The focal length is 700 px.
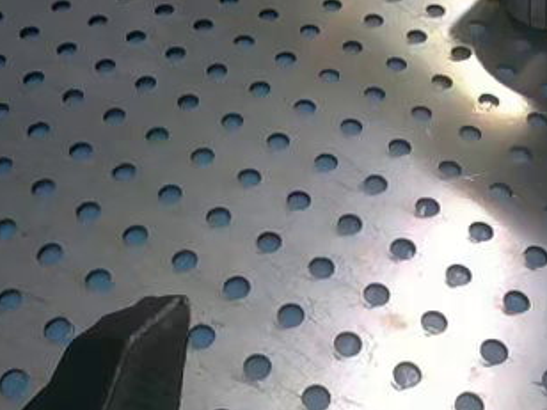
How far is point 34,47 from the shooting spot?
8.79 inches

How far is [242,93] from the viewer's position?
208 mm

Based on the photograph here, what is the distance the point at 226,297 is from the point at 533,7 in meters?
0.136

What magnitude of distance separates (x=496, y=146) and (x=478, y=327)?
58 millimetres

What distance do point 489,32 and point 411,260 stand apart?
0.302 feet

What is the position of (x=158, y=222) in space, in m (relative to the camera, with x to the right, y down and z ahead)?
(-0.029, 0.005, 0.179)

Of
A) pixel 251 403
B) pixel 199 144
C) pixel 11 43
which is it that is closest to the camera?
pixel 251 403

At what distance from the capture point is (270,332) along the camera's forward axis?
15.9 centimetres

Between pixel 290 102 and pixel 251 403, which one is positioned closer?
pixel 251 403

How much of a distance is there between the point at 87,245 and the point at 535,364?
0.360ft

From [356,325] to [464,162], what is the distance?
5.9cm

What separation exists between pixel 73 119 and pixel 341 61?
0.264ft

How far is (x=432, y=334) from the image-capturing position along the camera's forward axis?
158 millimetres

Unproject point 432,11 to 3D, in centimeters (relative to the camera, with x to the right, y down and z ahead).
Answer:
(5.2, -6.3, 23.0)

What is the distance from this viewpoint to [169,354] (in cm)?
9.7

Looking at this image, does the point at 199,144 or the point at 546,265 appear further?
the point at 199,144

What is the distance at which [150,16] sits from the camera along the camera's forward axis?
23.1cm

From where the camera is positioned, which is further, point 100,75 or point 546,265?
point 100,75

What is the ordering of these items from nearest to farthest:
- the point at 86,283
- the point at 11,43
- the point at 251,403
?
the point at 251,403 → the point at 86,283 → the point at 11,43

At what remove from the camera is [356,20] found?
0.227m

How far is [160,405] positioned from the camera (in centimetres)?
9.0

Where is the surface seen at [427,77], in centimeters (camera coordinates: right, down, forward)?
(4.6, -3.8, 21.0)

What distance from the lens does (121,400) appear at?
75 mm
